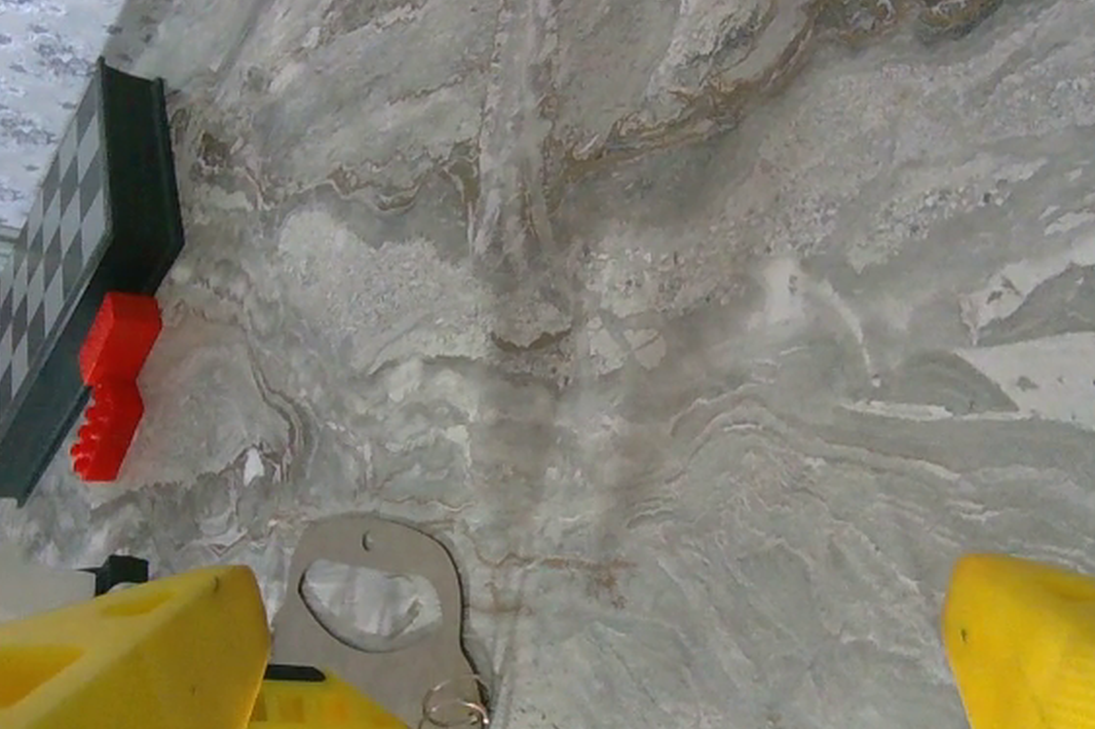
> Is it false that the chessboard near 102,230 sits left of the photo's centre?
no
> To centre the red block near 123,332, which direction would be productive to pan, right or left?
left
